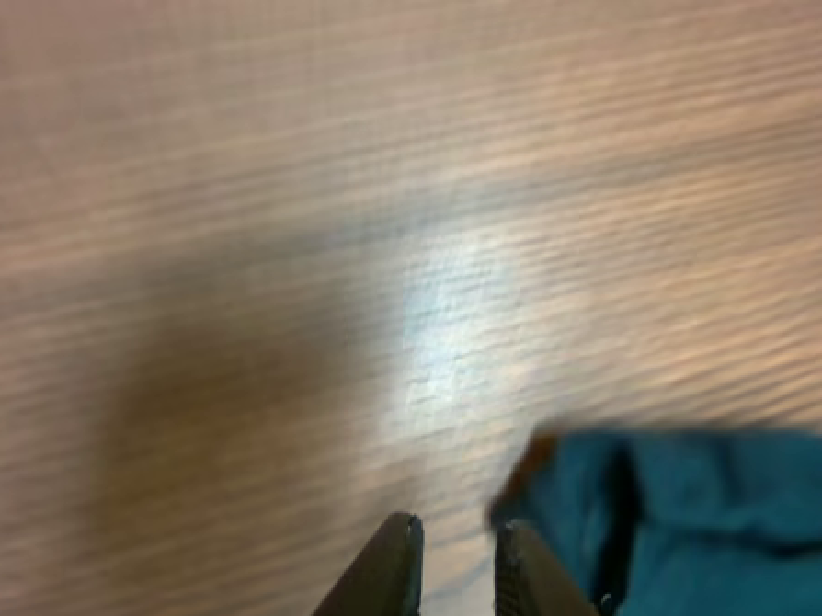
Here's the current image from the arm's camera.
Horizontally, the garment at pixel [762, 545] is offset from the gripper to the right.
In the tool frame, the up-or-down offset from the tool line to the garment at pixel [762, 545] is 55mm down.
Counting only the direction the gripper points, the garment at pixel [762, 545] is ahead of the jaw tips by 53mm.
